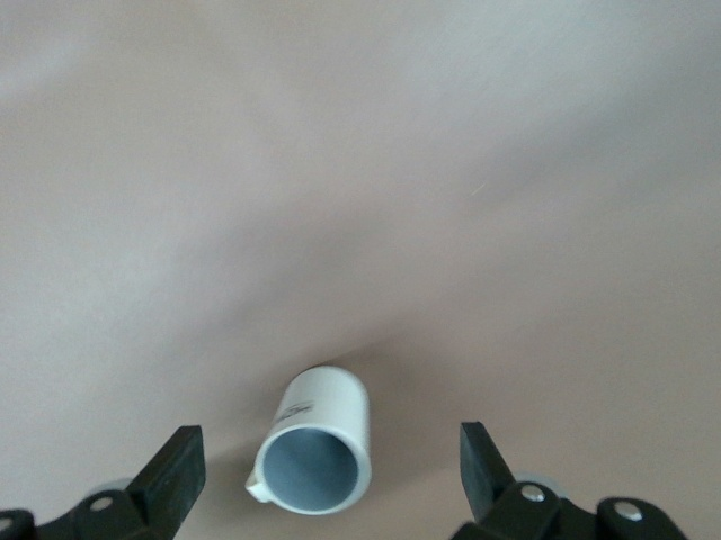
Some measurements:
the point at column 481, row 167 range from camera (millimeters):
361
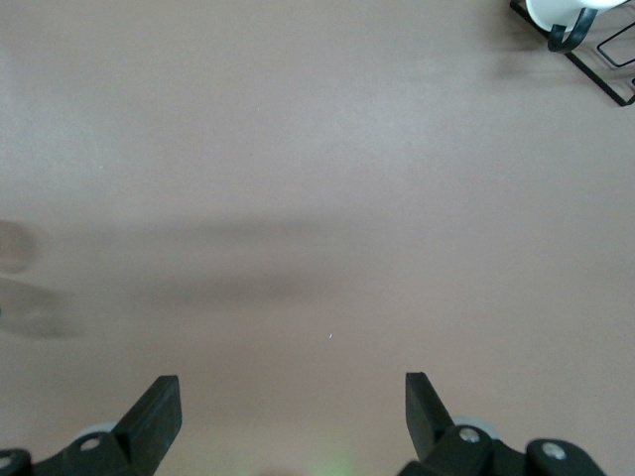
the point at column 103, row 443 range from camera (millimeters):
103
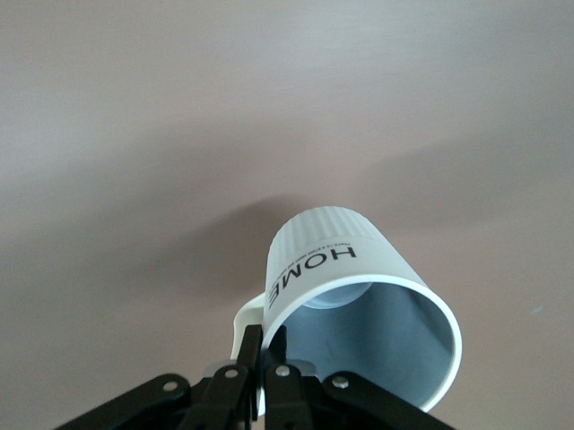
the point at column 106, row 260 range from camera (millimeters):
347
